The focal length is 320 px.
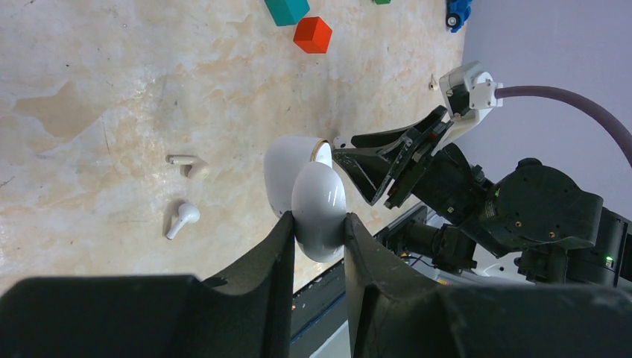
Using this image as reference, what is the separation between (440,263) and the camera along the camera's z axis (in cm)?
58.3

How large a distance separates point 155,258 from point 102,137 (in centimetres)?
10.1

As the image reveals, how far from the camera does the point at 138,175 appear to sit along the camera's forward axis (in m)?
0.228

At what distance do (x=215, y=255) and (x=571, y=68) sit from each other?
0.786 m

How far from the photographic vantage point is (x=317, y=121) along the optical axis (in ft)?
1.233

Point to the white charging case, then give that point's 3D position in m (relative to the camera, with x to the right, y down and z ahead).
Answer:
(318, 190), at (-0.001, 0.005, 0.127)

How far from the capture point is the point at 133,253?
0.237 meters

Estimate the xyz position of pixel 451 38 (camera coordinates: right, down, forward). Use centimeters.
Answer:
(26.9, -29.1, 66.3)

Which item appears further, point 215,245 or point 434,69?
point 434,69

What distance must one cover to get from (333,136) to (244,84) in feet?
0.499

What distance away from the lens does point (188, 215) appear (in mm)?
256

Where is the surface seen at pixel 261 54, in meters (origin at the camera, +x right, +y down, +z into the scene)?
(-0.055, -0.113, 0.292)

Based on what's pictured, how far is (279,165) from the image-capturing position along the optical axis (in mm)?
149

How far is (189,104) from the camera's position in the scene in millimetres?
248

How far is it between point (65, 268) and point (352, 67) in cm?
35.0

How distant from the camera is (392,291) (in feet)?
0.213

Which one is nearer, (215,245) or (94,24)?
(94,24)

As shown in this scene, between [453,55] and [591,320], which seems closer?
[591,320]

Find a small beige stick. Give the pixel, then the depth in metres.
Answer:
(183, 160), 0.248 metres
